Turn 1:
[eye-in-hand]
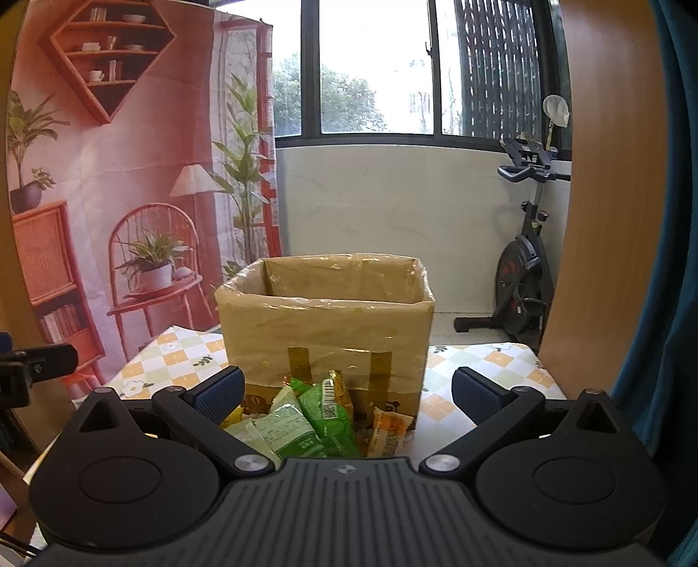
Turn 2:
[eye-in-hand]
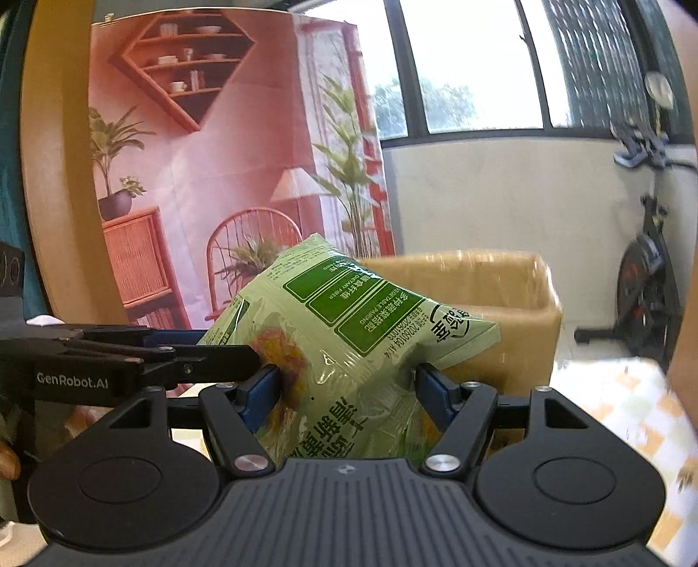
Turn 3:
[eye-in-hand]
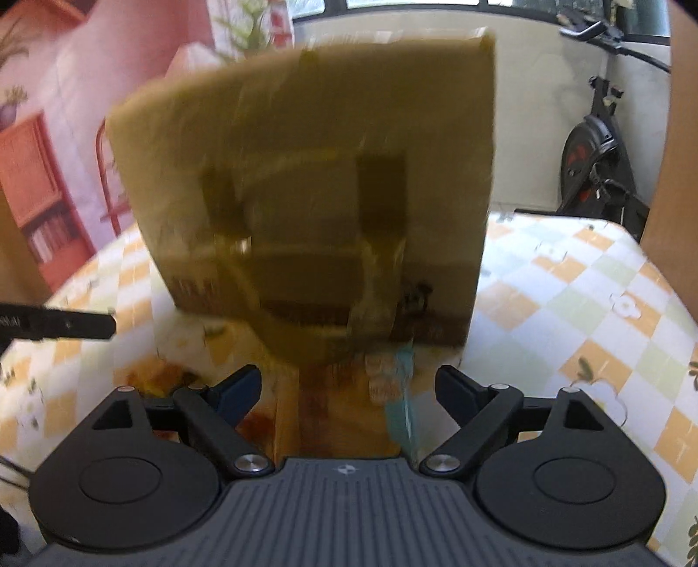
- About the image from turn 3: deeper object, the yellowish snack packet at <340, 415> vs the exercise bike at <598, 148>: the exercise bike
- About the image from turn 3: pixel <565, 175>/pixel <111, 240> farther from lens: pixel <565, 175>
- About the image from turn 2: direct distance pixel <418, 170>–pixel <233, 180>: 94.2 cm
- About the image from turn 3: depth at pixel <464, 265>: 19.2 cm
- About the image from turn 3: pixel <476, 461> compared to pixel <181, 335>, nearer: pixel <476, 461>
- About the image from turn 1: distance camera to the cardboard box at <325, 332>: 40.4 cm
